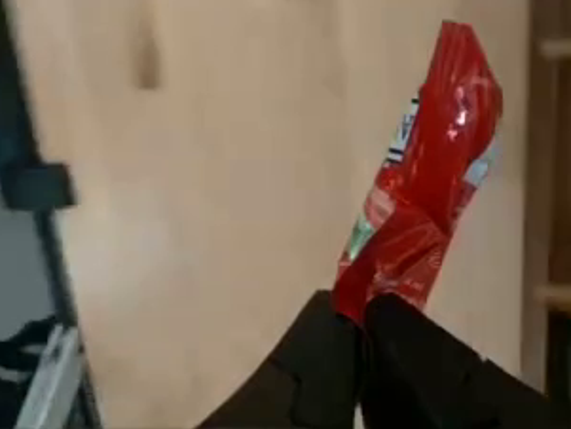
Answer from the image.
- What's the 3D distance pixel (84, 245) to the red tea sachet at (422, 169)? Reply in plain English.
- They're about 290 mm apart.
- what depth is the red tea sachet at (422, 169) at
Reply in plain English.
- I'd say 105 mm.
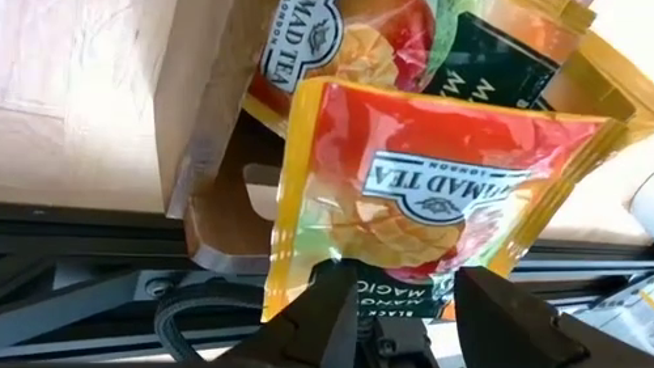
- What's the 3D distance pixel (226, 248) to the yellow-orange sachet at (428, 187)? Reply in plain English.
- They're about 51 mm apart.
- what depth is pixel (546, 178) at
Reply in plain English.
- I'd say 94 mm.
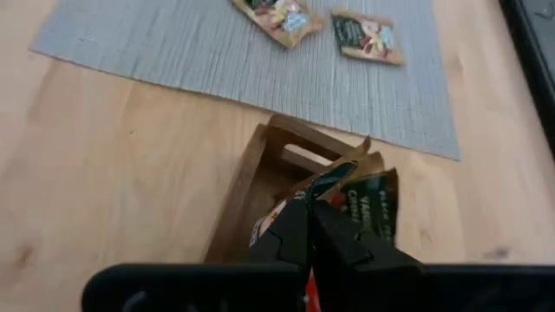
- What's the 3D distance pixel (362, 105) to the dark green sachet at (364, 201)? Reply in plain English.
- They're about 157 mm apart.
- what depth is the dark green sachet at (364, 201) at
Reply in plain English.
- I'd say 122 mm.
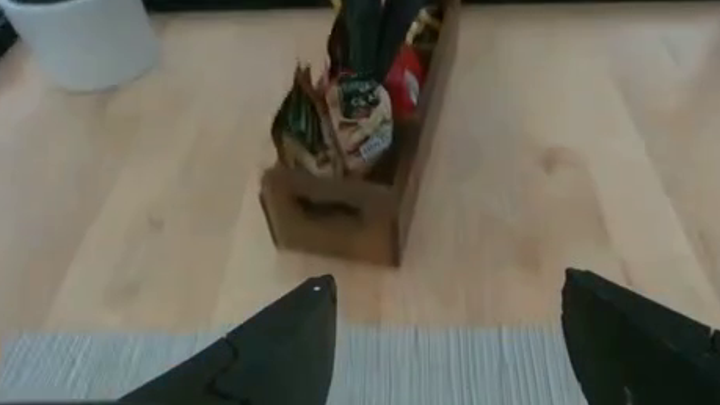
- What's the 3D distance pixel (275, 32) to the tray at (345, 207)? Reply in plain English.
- They're about 269 mm apart.
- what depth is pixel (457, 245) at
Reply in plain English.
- I'd say 303 mm.
